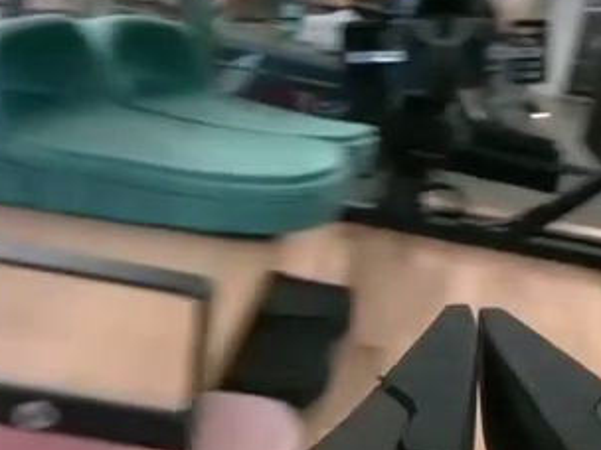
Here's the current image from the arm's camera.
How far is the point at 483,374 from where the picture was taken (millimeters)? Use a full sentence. Measured from the camera, the point at 483,374 is 86 mm away.
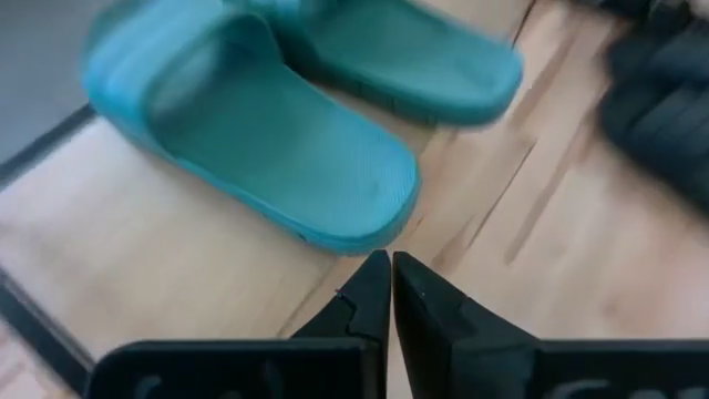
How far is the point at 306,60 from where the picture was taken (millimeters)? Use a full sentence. Measured from the camera, the point at 306,60 is 246 mm away.
